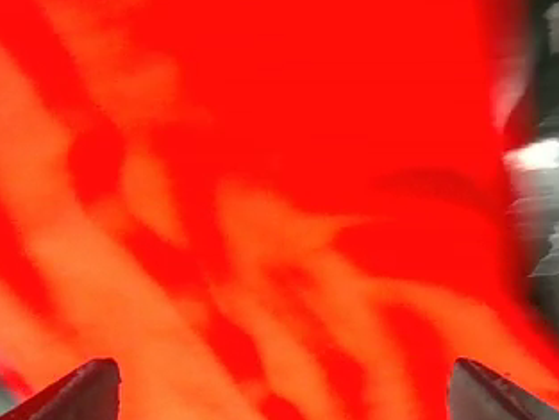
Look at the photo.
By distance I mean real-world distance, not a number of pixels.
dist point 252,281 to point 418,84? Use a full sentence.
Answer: As the crow flies, point 252,281 to point 418,84 is 86 millimetres.
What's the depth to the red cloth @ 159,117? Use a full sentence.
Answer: Looking through the camera, the red cloth @ 159,117 is about 206 millimetres away.
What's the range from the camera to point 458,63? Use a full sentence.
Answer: Relative to the camera, point 458,63 sits at a depth of 169 millimetres.
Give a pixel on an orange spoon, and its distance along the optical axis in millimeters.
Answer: I don't see any orange spoon in this image.
